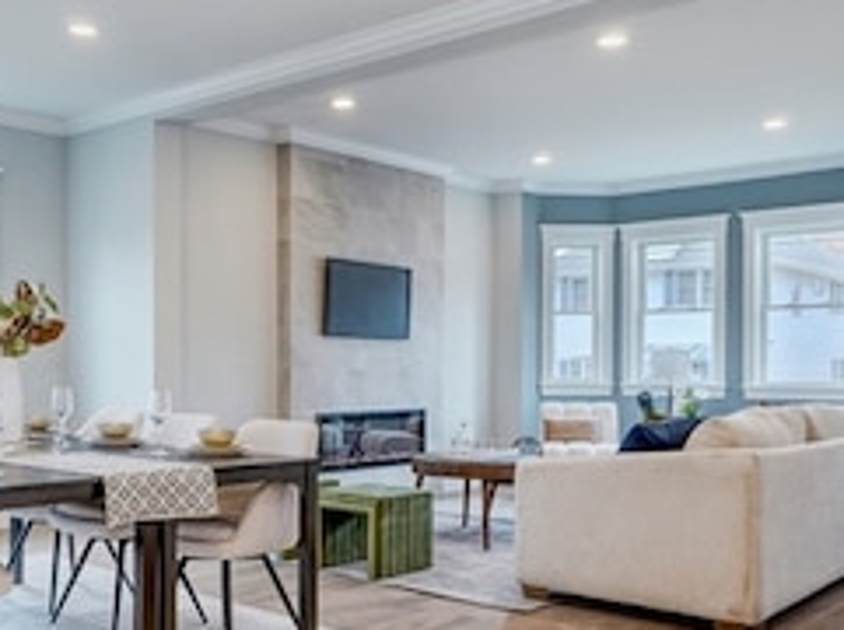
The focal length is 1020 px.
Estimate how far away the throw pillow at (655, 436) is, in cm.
463.3
